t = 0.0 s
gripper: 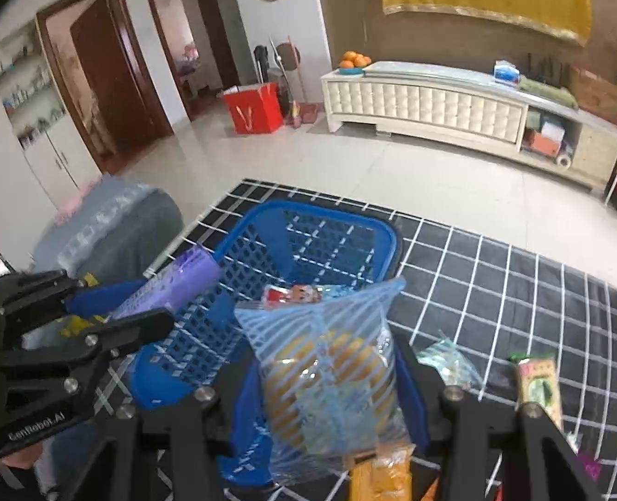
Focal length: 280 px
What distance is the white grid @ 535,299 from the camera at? It's 28.4 centimetres away.
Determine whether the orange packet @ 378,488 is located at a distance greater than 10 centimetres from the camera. yes
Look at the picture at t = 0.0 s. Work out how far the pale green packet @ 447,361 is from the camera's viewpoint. Somewhere near 23.6 centimetres.
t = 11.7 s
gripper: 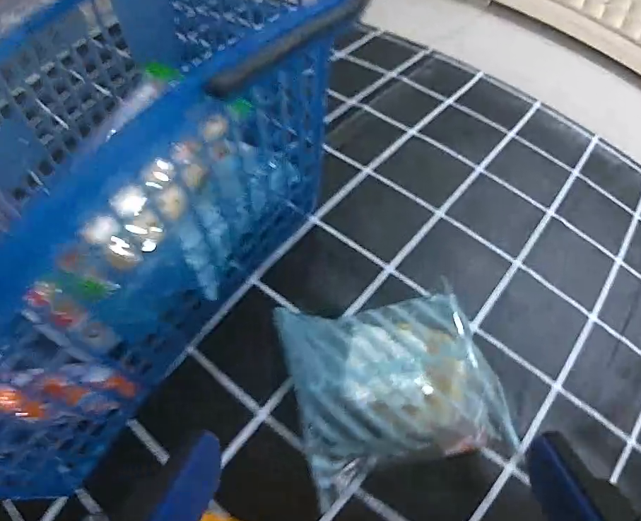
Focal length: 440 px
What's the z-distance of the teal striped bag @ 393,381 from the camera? Roughly 15.0 centimetres.
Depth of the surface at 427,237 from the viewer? The surface at 427,237 sits about 22.5 centimetres away.
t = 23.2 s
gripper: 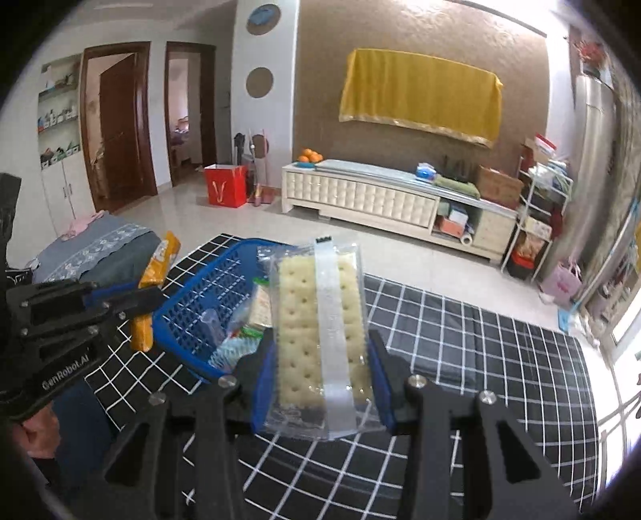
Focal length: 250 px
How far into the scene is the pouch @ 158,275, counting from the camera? 14.4 centimetres, roughly.
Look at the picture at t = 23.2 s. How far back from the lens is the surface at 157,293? It's 14.3 centimetres away.
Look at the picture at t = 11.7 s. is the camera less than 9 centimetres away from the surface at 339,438 no
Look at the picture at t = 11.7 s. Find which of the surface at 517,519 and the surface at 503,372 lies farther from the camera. The surface at 503,372 is further away.
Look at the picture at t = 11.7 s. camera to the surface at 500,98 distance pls Looks like 28.8 centimetres.
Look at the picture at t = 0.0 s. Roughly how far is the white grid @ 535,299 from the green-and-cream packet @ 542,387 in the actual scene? I get 13.0 centimetres.
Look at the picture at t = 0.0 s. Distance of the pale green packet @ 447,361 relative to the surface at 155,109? Best guess: 319.9 centimetres.
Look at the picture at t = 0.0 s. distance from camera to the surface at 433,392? I'd estimate 7.3 centimetres.
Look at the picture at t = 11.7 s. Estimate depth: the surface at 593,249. Somewhere near 21.4 centimetres.
